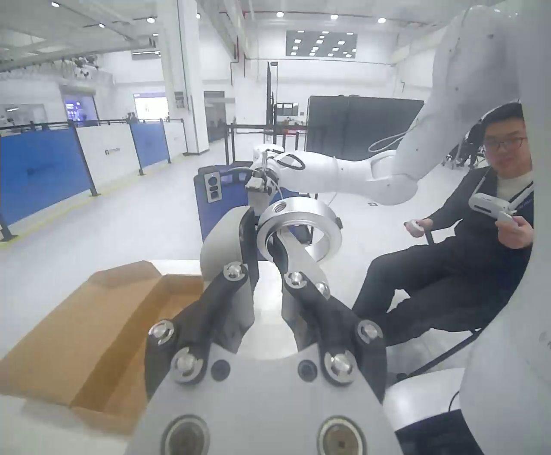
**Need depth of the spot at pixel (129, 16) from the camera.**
about 4.33 m

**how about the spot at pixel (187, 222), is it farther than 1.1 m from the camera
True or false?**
true

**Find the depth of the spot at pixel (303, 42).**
about 6.00 m

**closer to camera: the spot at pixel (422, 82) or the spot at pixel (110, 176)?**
the spot at pixel (110, 176)

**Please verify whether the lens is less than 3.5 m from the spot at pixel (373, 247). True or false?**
true

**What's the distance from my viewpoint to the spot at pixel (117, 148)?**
about 3.59 m

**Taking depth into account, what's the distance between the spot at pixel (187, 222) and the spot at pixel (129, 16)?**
about 5.72 m

